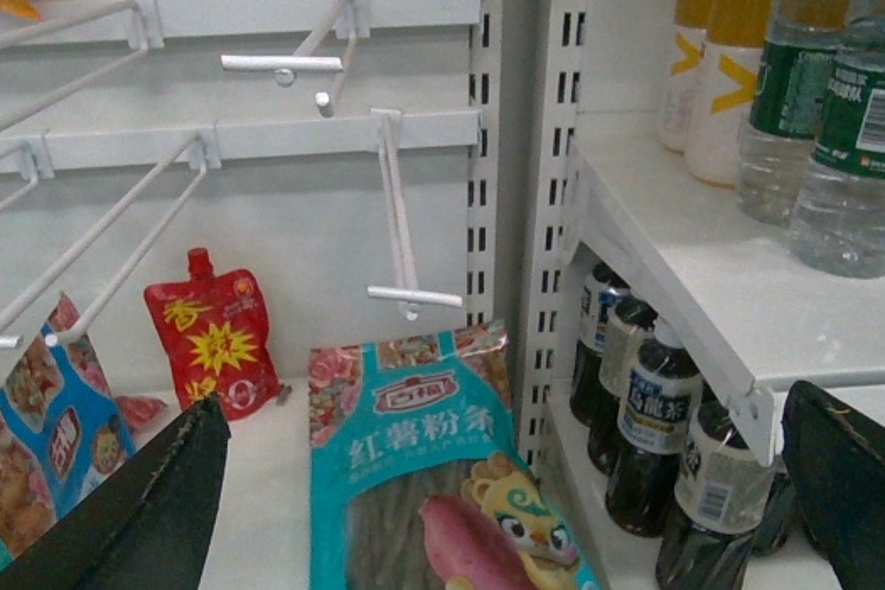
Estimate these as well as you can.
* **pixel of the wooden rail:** Not in the image
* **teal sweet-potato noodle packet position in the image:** 450,501
